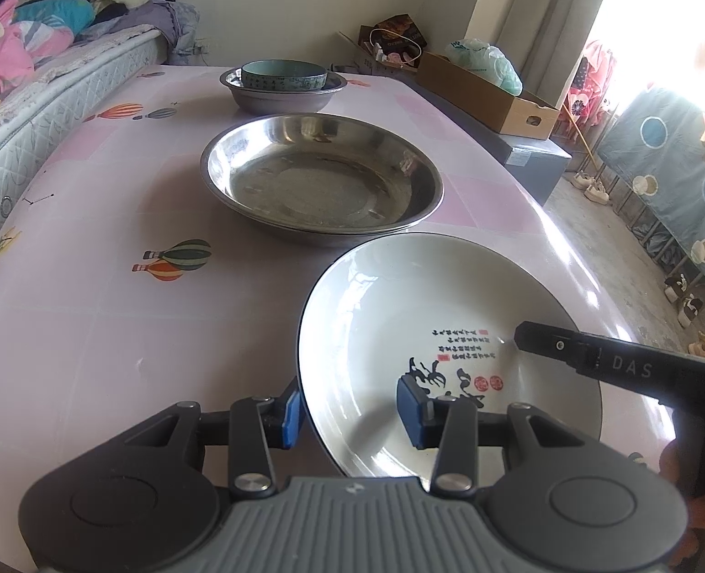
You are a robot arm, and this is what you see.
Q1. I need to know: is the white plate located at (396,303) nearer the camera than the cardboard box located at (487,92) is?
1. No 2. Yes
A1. 2. Yes

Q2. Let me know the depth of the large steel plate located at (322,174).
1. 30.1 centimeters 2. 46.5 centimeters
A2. 1. 30.1 centimeters

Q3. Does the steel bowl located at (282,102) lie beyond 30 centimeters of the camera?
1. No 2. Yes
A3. 2. Yes

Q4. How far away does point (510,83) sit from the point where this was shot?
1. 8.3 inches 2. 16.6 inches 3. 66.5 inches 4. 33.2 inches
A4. 4. 33.2 inches

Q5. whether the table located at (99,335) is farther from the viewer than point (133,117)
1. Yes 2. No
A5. 2. No

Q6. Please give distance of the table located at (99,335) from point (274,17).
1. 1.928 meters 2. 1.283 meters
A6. 1. 1.928 meters

